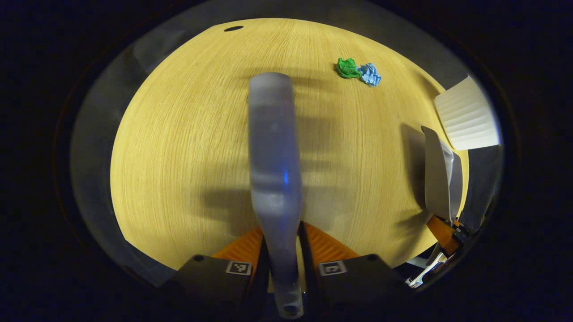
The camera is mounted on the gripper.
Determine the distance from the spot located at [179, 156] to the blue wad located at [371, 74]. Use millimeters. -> Straight line: 297 millimetres.
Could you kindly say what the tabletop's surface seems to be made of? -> Wood or wood-look laminate.
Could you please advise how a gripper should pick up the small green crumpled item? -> Pinch it gently from above.
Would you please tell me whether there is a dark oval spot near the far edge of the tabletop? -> Yes, there is a dark oval spot near the far edge.
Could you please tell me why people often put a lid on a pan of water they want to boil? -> A lid traps heat and steam, so the water boils sooner.
